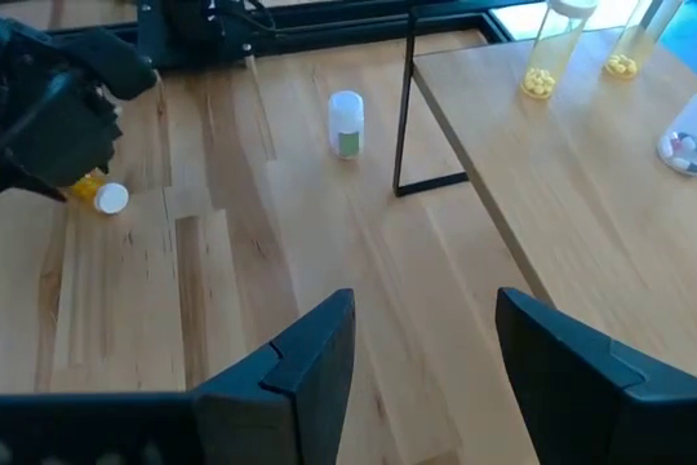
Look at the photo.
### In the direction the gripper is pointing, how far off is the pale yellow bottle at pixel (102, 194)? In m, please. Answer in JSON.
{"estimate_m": 0.250}

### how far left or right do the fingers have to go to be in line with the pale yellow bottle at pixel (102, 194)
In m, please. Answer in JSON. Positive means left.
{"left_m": 0.262}

